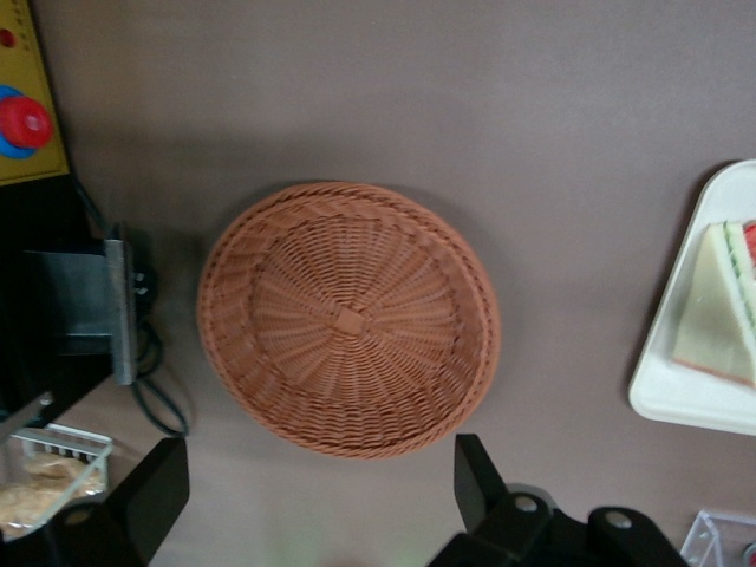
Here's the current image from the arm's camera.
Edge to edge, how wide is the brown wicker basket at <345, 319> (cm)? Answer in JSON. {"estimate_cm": 28.6}
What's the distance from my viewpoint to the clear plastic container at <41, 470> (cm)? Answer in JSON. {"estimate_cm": 59.3}
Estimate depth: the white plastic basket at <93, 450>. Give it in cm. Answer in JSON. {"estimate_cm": 58.8}
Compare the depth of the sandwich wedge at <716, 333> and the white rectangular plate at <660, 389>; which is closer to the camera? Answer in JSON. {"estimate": "sandwich wedge"}
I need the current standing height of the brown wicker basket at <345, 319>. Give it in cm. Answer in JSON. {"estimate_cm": 5.9}
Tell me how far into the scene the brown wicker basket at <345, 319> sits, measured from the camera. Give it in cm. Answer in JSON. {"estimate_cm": 47.7}
